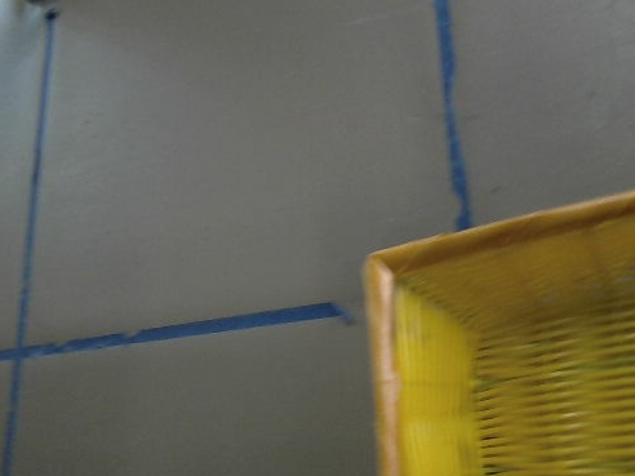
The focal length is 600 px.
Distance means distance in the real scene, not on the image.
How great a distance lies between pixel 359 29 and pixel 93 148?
0.27 m

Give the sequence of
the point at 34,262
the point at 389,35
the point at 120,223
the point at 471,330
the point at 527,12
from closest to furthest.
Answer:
the point at 471,330
the point at 527,12
the point at 389,35
the point at 120,223
the point at 34,262

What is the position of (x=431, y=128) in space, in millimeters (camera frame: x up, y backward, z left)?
(72, -387, -74)

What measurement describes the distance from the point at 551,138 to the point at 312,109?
0.17 meters

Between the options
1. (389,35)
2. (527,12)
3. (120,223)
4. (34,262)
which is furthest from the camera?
(34,262)

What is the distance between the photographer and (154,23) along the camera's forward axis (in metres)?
0.54

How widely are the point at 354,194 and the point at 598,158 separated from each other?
15.1 centimetres

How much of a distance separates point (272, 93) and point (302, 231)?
117 millimetres

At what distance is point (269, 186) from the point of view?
439 mm

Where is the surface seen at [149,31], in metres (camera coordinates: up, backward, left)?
(0.188, -0.544, 0.153)

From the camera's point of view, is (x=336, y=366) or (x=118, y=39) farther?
(x=118, y=39)

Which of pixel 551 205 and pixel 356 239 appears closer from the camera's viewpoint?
pixel 551 205

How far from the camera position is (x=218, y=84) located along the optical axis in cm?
48.7

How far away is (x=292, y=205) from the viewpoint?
0.43 m

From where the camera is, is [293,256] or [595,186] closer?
[595,186]

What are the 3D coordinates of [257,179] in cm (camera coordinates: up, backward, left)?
(4.3, -44.5, 4.5)

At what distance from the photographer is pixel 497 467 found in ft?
1.02

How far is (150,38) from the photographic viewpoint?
1.775ft

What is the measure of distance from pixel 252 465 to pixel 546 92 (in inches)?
11.80

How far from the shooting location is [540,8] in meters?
0.37

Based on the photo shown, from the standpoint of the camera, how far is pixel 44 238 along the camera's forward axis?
1.793 ft

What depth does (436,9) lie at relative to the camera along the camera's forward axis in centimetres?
40.5

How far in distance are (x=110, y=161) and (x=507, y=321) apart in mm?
368
